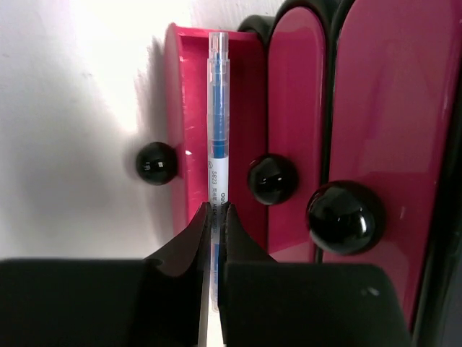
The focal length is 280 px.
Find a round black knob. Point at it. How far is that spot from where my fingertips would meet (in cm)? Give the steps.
Where the fingertips would meet: pixel (219, 209), depth ≈ 14.9 cm
Round black knob: pixel (345, 213), depth ≈ 10.6 cm
Ahead = object depth − fingertip depth = 10.6 − 14.9 = -4.3 cm
Right of the fingertips ≈ 4.9 cm
Down from the fingertips ≈ -0.3 cm
Straight-line distance = √(ahead² + right² + down²) = √((-4.3)² + 4.9² + (-0.3)²) = 6.5 cm
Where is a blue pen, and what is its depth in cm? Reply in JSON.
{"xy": [217, 61], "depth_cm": 12.0}
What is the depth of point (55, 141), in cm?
19.8
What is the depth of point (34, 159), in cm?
19.6
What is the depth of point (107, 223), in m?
0.227
